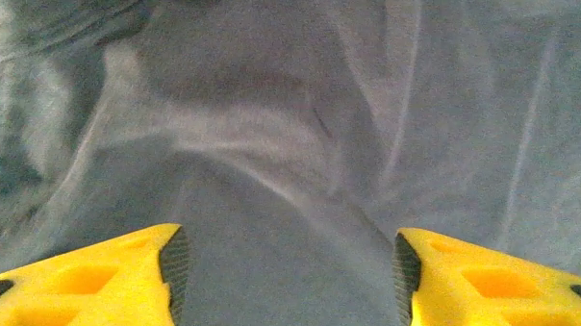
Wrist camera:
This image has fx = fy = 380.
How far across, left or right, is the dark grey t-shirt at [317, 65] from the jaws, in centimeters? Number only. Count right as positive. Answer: 1.4
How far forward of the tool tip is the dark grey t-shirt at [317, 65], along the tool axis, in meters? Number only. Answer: 0.118
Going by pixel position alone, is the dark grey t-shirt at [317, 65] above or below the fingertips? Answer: above
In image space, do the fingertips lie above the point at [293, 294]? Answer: yes
